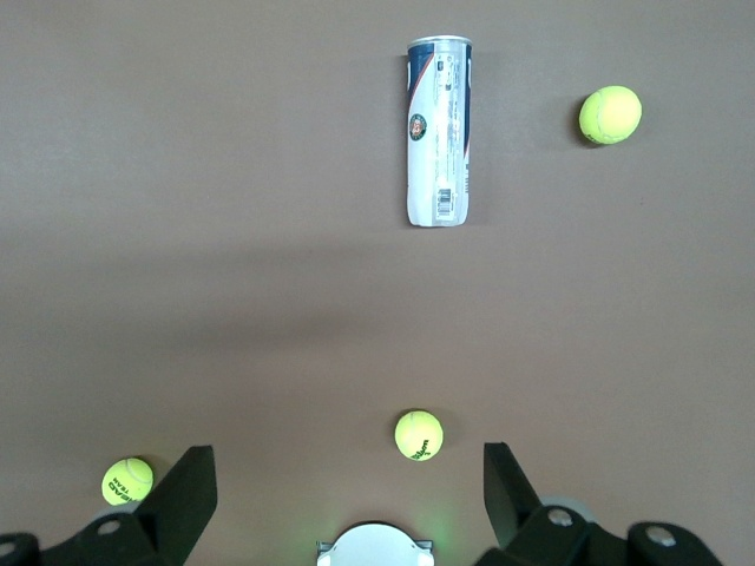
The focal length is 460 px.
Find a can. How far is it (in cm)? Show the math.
Pixel: (439, 87)
Opposite edges: (435, 226), (440, 36)
Size in pixels = √((440 − 435)² + (226 − 36)²) = 190 px
Real size ≈ 21.1 cm
Depth = focal length × real size / size in pixels = 460 × 21.1 / 190 = 51.1 cm
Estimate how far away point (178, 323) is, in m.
0.654
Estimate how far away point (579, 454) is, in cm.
69.2
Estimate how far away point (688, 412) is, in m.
0.670
